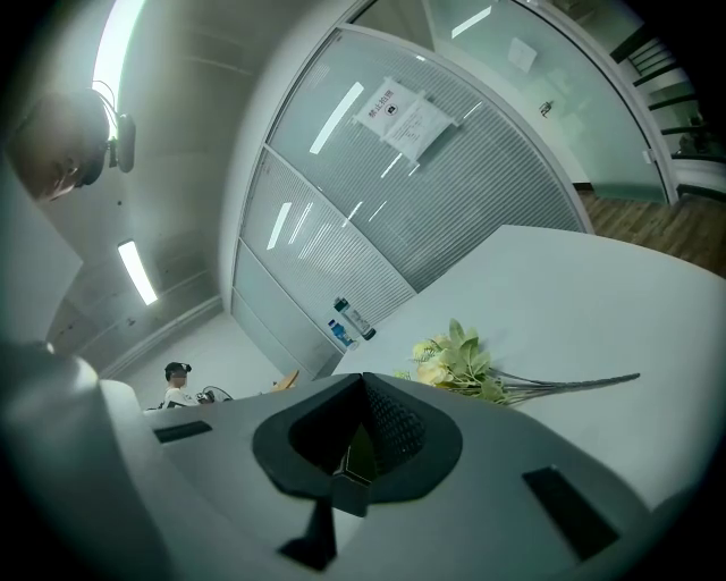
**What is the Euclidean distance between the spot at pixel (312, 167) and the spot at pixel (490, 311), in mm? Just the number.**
1325

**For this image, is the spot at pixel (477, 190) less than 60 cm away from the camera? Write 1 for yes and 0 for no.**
0

